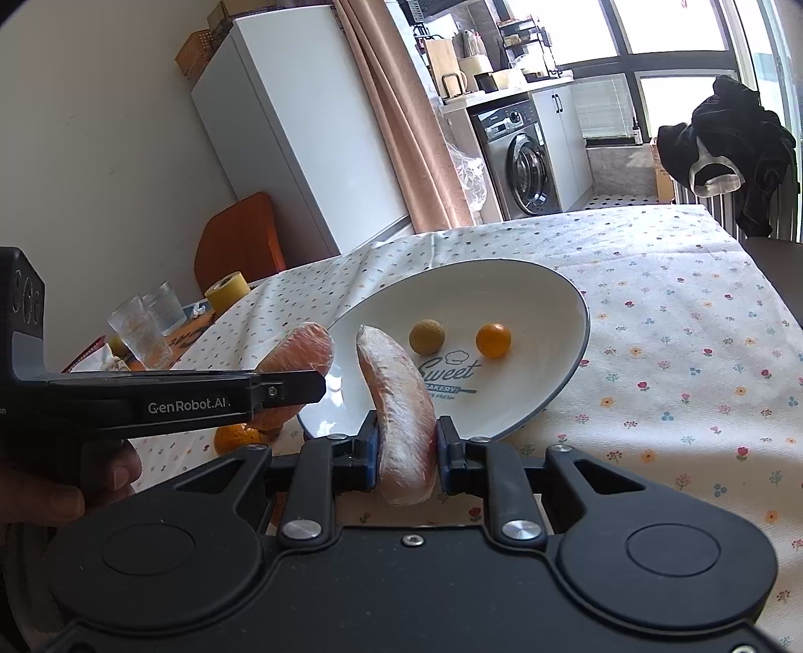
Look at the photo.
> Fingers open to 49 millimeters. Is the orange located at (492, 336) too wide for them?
no
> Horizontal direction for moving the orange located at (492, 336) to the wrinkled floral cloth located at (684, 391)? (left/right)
right
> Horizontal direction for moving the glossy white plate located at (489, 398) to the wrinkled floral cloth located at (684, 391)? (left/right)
right
